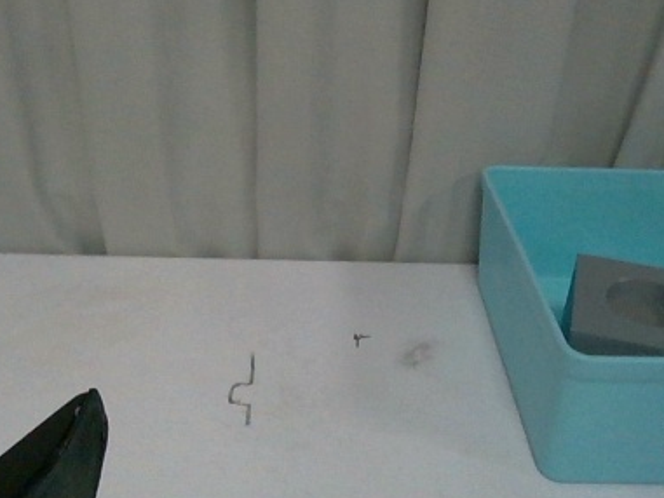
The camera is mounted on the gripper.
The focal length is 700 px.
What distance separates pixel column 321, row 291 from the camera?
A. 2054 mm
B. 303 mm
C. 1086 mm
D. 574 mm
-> D
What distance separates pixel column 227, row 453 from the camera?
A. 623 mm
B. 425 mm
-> B
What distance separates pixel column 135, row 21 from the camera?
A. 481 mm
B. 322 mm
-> A
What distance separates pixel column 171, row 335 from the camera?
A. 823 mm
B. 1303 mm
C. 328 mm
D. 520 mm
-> D
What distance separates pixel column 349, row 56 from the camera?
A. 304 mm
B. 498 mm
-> B
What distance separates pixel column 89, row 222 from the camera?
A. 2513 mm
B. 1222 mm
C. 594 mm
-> C
